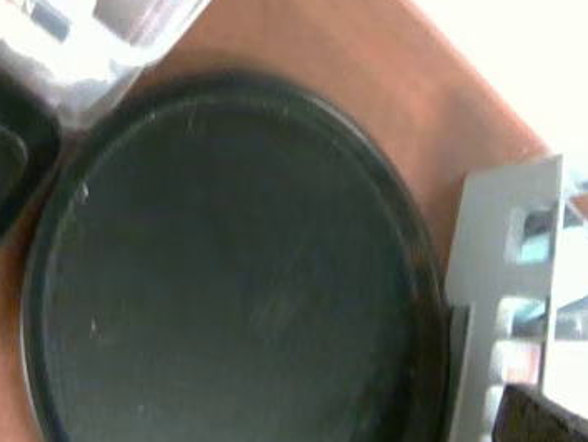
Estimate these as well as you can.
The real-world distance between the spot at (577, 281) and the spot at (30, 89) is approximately 457 millimetres.
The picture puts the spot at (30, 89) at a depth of 312 millimetres.
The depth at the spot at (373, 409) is 450 millimetres.
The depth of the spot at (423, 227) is 510 millimetres.
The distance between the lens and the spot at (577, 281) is 489 millimetres.
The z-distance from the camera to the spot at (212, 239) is 384 millimetres.
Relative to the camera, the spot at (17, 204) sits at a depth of 296 millimetres.
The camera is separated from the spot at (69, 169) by 311 millimetres.
